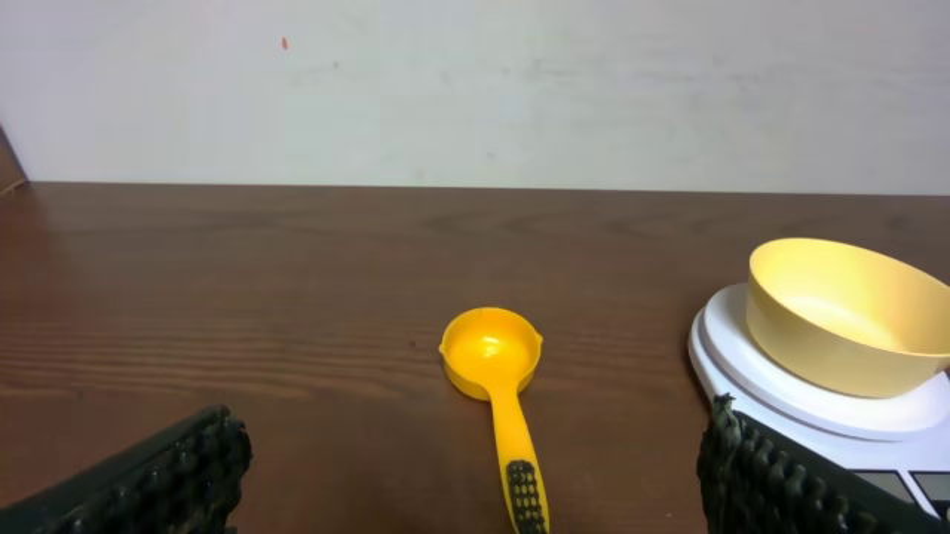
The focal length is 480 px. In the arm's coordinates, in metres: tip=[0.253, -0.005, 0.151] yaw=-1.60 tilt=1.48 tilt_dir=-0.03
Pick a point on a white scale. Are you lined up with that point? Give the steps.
White scale: pixel (882, 436)
Where the gripper would land, going straight down: below the image
Error right in the image ≈ 0.224 m
Error up in the image ≈ 0.111 m
Image right, in the arm's axes = (cos(yaw), sin(yaw)) = (cos(-1.60), sin(-1.60)) = (-0.029, -1.000)
Image up, in the arm's axes = (-sin(yaw), cos(yaw)) = (1.000, -0.029)
Move = error right × image right + error up × image up = 0.224 × (-0.029, -1.000) + 0.111 × (1.000, -0.029) = (0.105, -0.227) m
Goal = tip + move = (0.253, -0.005) + (0.105, -0.227) = (0.358, -0.232) m
Length of the move = √(0.105² + (-0.227)²) = 0.250 m
Lined up (within 0.02 m)? 0.250 ≥ 0.02, so no
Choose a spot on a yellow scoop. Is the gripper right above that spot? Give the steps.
Yellow scoop: pixel (490, 347)
Where the gripper would land, going straight down: below the image
Error right in the image ≈ 0.012 m
Error up in the image ≈ 0.204 m
Image right, in the arm's axes = (cos(yaw), sin(yaw)) = (cos(-1.60), sin(-1.60)) = (-0.029, -1.000)
Image up, in the arm's axes = (-sin(yaw), cos(yaw)) = (1.000, -0.029)
Move = error right × image right + error up × image up = 0.012 × (-0.029, -1.000) + 0.204 × (1.000, -0.029) = (0.204, -0.018) m
Goal = tip + move = (0.253, -0.005) + (0.204, -0.018) = (0.457, -0.023) m
Length of the move = √(0.204² + (-0.018)²) = 0.205 m
Lined up (within 0.02 m)? 0.205 ≥ 0.02, so no
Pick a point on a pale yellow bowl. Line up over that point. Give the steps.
Pale yellow bowl: pixel (846, 310)
Where the gripper would land, going straight down: below the image
Error right in the image ≈ 0.255 m
Error up in the image ≈ 0.202 m
Image right, in the arm's axes = (cos(yaw), sin(yaw)) = (cos(-1.60), sin(-1.60)) = (-0.029, -1.000)
Image up, in the arm's axes = (-sin(yaw), cos(yaw)) = (1.000, -0.029)
Move = error right × image right + error up × image up = 0.255 × (-0.029, -1.000) + 0.202 × (1.000, -0.029) = (0.195, -0.261) m
Goal = tip + move = (0.253, -0.005) + (0.195, -0.261) = (0.448, -0.266) m
Length of the move = √(0.195² + (-0.261)²) = 0.326 m
Already lined up (within 0.02 m)? 0.326 ≥ 0.02, so no
